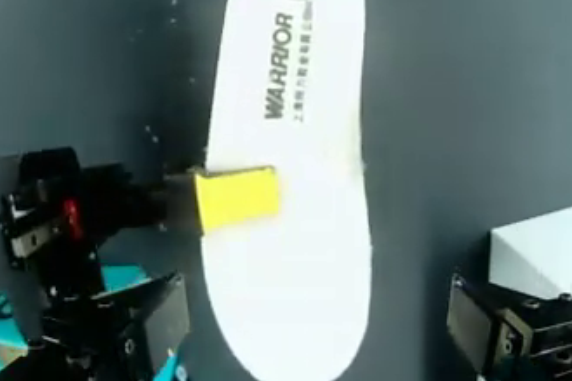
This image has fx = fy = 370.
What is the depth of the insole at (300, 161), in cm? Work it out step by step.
Physical size ≈ 7.3 cm
Edges: (205, 164), (360, 160)
Size in pixels = √((360 − 205)² + (164 − 160)²) = 155 px
Distance from the camera = focal length × physical size / size in pixels = 370 × 7.3 / 155 = 17.4 cm
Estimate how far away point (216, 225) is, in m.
0.149
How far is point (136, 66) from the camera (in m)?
0.309
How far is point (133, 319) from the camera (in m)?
0.070
